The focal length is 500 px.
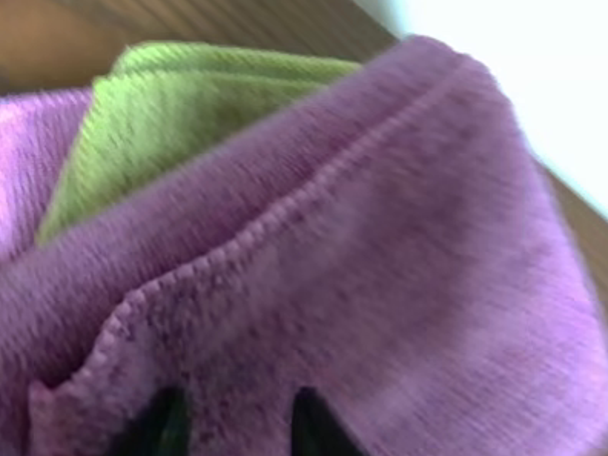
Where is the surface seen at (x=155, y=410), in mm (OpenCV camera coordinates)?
(-24, 29, 77)

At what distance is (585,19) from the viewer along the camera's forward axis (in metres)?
0.30

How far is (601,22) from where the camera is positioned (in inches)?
11.99

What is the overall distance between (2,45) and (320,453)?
0.17m

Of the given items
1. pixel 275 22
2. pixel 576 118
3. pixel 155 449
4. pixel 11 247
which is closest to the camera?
pixel 155 449

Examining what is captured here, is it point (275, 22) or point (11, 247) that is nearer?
point (11, 247)

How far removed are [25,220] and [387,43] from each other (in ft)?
0.59

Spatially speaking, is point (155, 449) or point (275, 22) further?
point (275, 22)

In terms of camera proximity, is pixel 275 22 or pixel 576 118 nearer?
pixel 275 22

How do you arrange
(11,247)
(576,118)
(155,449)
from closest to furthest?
(155,449) < (11,247) < (576,118)

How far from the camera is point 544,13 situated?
28.5cm

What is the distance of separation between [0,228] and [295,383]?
8.5 centimetres

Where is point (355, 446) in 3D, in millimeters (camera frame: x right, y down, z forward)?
(7, 30, 71)

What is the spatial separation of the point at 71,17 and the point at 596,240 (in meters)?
0.29

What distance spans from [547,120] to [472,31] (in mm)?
65

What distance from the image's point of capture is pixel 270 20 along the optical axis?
0.21 metres

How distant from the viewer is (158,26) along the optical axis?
7.31 inches

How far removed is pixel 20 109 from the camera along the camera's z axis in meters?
0.12

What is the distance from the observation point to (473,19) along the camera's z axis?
0.26m

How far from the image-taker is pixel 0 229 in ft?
0.39

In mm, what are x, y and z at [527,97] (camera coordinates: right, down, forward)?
(115, -68, 278)

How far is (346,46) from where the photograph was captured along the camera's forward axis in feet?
0.74

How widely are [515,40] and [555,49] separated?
0.03 metres
